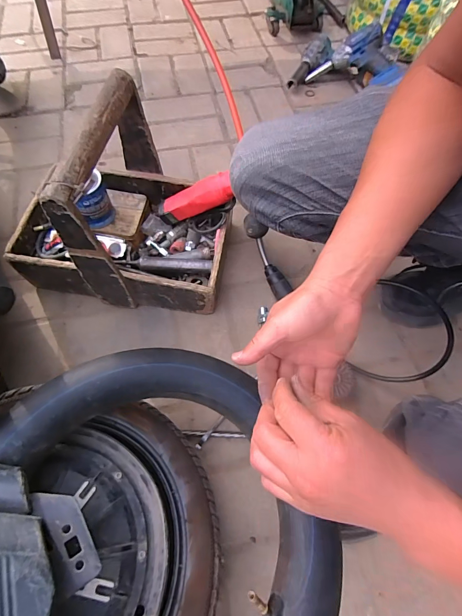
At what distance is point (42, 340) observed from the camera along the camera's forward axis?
564mm

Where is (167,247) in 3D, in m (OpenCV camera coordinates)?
(-0.124, -0.119, 0.624)

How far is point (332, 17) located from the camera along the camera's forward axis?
104.2 centimetres

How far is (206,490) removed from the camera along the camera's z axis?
0.396m

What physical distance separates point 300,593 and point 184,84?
1062mm

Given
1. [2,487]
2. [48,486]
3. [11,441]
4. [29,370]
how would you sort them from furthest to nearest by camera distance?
1. [29,370]
2. [48,486]
3. [11,441]
4. [2,487]

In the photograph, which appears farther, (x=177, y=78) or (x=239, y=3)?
(x=239, y=3)

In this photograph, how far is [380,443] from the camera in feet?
0.762

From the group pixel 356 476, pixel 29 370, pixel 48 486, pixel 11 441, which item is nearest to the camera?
pixel 356 476

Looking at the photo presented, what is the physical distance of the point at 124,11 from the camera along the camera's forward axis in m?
1.004

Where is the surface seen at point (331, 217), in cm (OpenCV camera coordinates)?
(12.5, -11.2, 39.8)

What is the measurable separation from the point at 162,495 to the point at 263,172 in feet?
1.335

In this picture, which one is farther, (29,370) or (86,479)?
(29,370)

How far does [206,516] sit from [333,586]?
5.66 inches

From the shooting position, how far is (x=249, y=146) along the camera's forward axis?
409 mm

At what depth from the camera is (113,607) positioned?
30.8cm

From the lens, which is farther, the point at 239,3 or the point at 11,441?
the point at 239,3

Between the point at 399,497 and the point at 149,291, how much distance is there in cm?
43.8

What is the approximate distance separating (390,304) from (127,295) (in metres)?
0.463

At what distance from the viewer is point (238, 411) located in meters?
0.382

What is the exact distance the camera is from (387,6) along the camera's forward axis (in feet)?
2.809

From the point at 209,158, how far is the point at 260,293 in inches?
14.74

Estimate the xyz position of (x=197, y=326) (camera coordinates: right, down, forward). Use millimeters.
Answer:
(-61, 34, 586)
